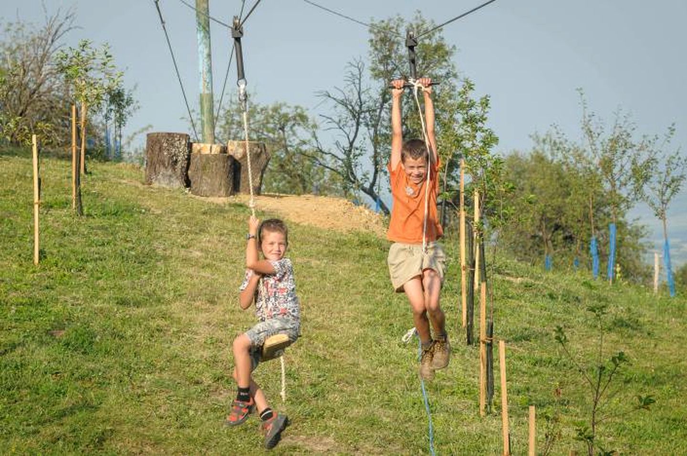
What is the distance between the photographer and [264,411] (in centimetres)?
891

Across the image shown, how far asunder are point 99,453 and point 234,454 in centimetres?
124

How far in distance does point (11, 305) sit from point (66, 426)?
164 inches

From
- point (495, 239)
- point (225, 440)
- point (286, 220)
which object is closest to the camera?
point (225, 440)

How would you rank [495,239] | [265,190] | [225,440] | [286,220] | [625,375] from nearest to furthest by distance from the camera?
[225,440]
[495,239]
[625,375]
[286,220]
[265,190]

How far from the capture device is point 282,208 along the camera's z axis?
22.6 meters

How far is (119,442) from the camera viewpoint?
917cm

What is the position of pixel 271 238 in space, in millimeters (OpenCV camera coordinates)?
(-625, 94, 8398)

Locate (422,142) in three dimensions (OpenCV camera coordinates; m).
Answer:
(0.70, -0.76, 8.57)

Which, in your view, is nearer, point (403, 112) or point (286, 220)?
point (286, 220)

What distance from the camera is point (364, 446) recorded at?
9594mm

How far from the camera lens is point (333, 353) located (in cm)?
1295

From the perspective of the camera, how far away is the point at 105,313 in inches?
524

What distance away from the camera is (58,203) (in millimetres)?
19359

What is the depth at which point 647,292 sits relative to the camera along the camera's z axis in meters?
26.3

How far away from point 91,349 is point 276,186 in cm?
3100

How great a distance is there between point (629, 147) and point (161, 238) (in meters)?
20.5

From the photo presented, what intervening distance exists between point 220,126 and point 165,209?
2419 cm

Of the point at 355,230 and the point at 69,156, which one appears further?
the point at 69,156

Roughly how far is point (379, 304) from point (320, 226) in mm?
6129

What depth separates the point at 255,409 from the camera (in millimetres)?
8953

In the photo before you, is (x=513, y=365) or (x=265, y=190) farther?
(x=265, y=190)

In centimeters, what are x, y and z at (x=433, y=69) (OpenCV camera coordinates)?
(323, -567, 3444)
